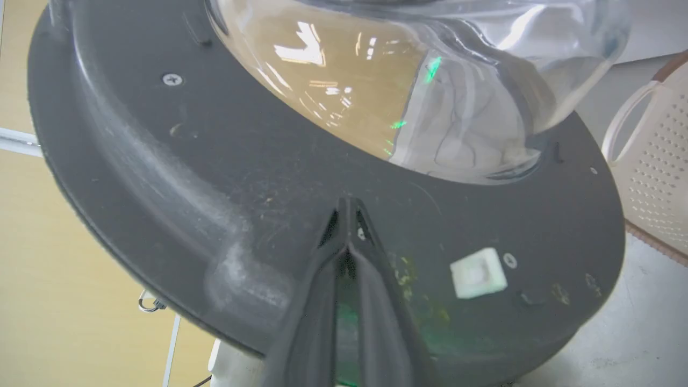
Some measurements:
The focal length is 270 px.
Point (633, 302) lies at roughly 0.370 m from the camera.
